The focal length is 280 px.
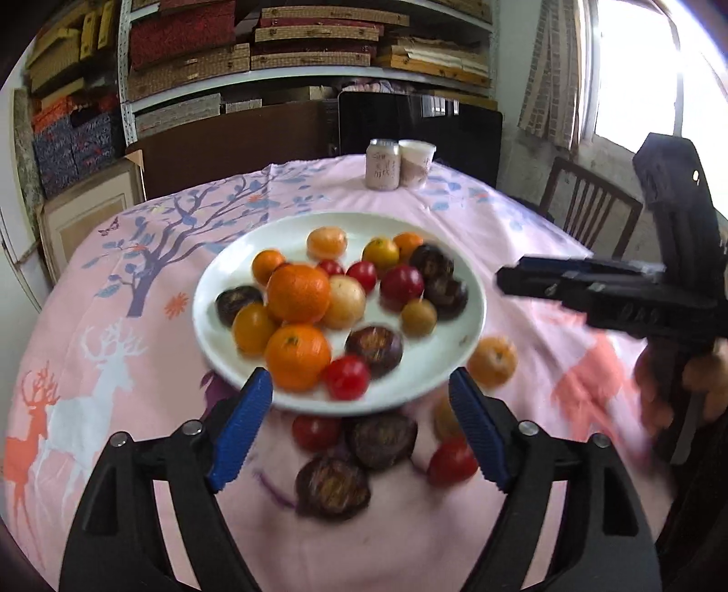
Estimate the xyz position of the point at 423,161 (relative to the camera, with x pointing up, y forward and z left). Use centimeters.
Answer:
(25.8, 46.7, -11.9)

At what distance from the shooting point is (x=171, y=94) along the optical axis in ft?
2.280

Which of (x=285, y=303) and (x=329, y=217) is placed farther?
(x=329, y=217)

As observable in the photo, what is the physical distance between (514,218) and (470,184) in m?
0.155

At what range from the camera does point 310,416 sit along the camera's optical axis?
15.5 centimetres

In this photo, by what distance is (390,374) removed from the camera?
0.196 metres

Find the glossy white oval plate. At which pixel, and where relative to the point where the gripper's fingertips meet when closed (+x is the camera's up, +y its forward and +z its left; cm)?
(473,292), offset (4.2, 10.3, -10.1)

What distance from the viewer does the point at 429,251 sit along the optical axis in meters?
0.255

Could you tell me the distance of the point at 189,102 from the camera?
30.78 inches

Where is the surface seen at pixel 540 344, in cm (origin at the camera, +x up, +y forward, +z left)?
(-4.1, 22.1, -17.0)

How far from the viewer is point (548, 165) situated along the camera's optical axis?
45.35 inches

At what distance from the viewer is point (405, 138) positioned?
1.121 m

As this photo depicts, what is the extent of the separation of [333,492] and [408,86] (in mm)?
1620

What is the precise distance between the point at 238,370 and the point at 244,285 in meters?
0.081

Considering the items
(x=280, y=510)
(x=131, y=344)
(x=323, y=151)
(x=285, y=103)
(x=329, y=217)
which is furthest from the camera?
(x=323, y=151)

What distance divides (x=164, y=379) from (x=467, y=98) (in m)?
1.655

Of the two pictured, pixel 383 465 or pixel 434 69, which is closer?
pixel 383 465

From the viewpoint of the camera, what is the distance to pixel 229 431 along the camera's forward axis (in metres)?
0.073
